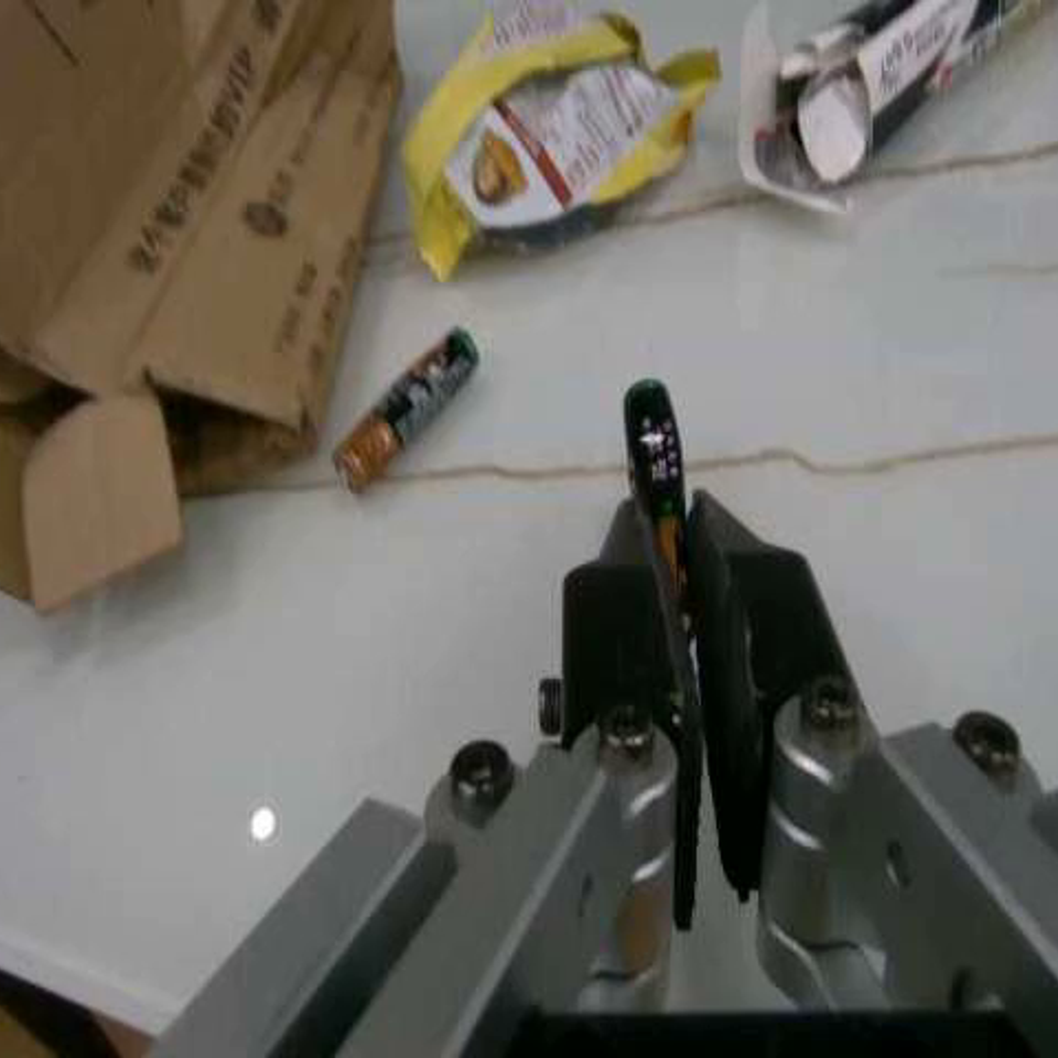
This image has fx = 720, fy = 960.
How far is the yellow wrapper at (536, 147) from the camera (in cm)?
20.3
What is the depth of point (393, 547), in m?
0.157
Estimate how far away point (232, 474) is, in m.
0.175
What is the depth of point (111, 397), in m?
0.160
